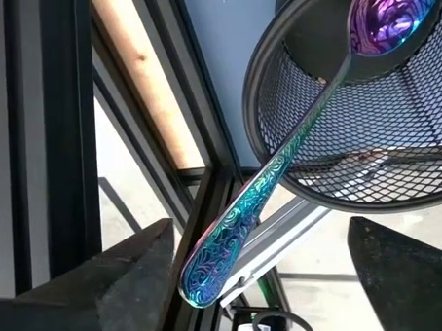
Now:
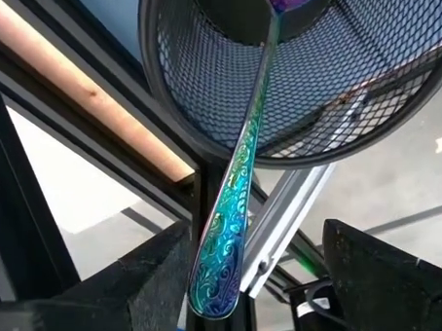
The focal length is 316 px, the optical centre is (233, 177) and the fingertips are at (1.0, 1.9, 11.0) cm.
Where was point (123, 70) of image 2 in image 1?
[188, 54]
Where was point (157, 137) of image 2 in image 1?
[185, 122]
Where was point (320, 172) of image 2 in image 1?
[322, 214]
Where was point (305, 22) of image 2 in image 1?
[365, 76]
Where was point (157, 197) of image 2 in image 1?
[157, 176]
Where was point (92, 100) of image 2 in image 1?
[137, 64]
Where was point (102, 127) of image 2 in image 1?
[136, 92]
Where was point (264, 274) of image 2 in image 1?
[240, 287]
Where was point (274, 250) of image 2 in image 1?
[256, 269]
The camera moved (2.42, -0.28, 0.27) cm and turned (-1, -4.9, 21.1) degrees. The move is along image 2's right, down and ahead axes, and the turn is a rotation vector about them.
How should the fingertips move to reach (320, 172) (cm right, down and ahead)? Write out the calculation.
Same point in image 1: (322, 214)
Lens distortion: small
With the camera's turn undone = (322, 214) rotated by (1, 4.9, -21.1) degrees = (358, 169)
Shift in x = 358 - 320 = 38 px
Pixels from centre = 358 - 233 = 125 px
Depth = (focal length · move right - pixels from centre · move ahead) / shift = (316 · 2.42 - 125 · 0.27) / 38 = (764.72 - 33.75) / 38 = 730.97 / 38 = 19.2 cm
Right of the camera = (x - centre x) · depth / focal length = (320 - 233) · 19.2 / 316 = 5.3 cm
Down from the camera = (y - centre y) · depth / focal length = (172 - 177) · 19.2 / 316 = -0.3 cm
From the fingertips = (right, down, depth) - fingertips = (5.3, -0.3, 19.2) - (1.0, 1.9, 11.0) = (4.3, -2.2, 8.2) cm
Between the fingers? no
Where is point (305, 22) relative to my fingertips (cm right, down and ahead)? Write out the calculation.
Same point in image 1: (365, 76)
Lens distortion: small
With the camera's turn undone = (365, 76) rotated by (1, 4.9, -21.1) degrees = (349, 19)
Shift in x = 349 - 305 = 44 px
Pixels from centre = 349 - 233 = 116 px
Depth = (focal length · move right - pixels from centre · move ahead) / shift = (316 · 2.42 - 116 · 0.27) / 44 = (764.72 - 31.32) / 44 = 733.4 / 44 = 16.7 cm
Right of the camera = (x - centre x) · depth / focal length = (305 - 233) · 16.7 / 316 = 3.8 cm
Down from the camera = (y - centre y) · depth / focal length = (22 - 177) · 16.7 / 316 = -8.2 cm
From the fingertips = (right, down, depth) - fingertips = (3.8, -8.2, 16.7) - (1.0, 1.9, 11.0) = (2.8, -10.1, 5.7) cm
Between the fingers? no
